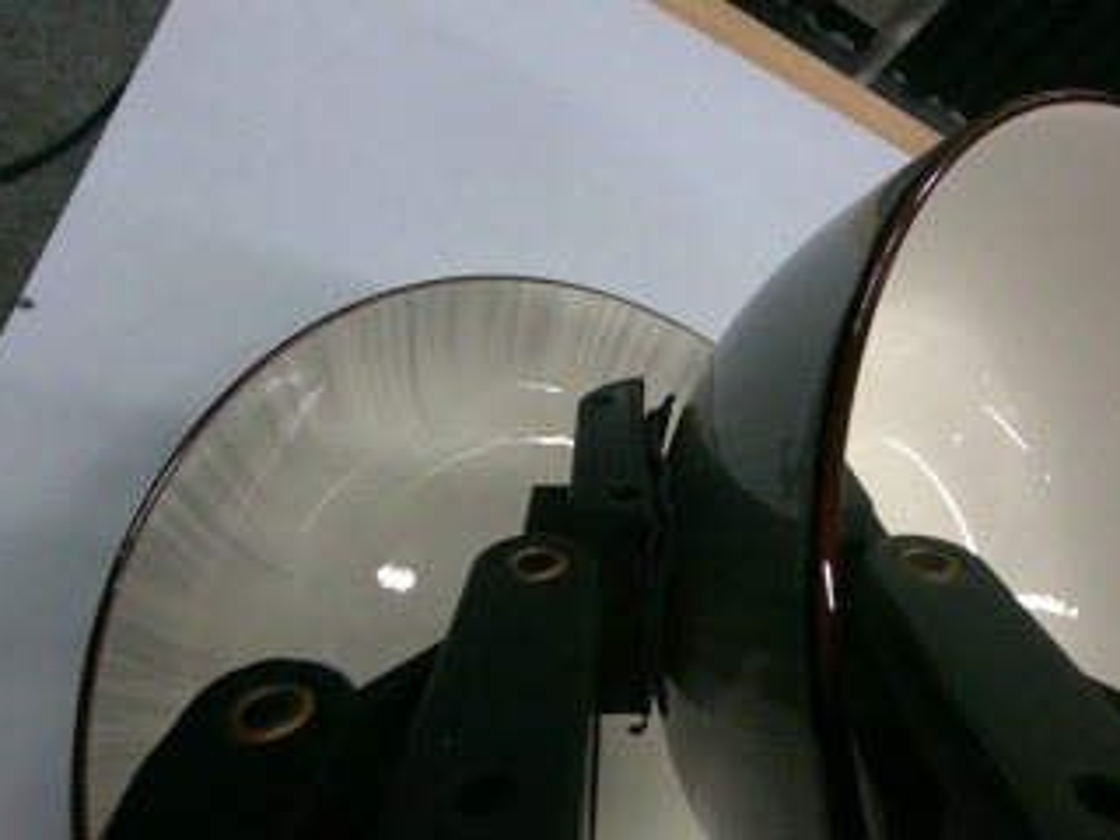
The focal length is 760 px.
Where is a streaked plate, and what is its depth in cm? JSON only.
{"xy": [379, 456], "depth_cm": 16.1}
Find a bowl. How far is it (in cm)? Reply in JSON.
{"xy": [1083, 404], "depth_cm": 17.4}
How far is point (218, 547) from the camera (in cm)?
12.8
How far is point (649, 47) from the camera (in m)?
0.331
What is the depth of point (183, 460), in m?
0.119
